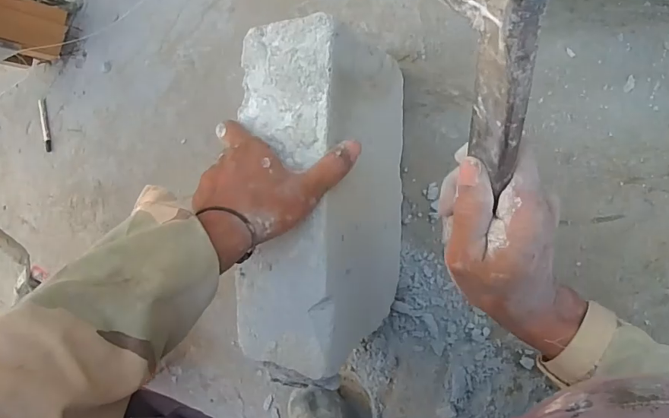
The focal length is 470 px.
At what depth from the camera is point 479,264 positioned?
0.276 m

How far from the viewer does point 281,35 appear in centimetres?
41.4

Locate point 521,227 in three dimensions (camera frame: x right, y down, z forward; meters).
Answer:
(0.108, 0.011, 0.258)

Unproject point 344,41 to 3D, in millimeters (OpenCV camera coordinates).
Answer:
(6, -153, 409)

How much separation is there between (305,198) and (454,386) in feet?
1.089

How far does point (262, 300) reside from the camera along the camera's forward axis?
427mm

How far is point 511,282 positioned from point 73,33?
3.492 ft

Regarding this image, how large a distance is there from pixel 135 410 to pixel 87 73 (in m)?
0.825

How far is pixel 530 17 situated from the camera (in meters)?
0.184

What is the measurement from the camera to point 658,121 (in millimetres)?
436

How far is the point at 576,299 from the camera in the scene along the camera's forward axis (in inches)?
12.16

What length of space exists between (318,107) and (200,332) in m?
0.488

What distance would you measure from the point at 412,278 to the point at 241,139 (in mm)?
280

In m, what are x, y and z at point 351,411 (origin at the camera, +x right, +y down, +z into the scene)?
(0.018, 0.275, 0.596)

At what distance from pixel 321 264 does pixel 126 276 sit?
0.177 metres

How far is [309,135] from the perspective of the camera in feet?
1.314

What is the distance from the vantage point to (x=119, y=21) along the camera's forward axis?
0.829 meters

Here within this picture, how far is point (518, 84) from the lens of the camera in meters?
0.211
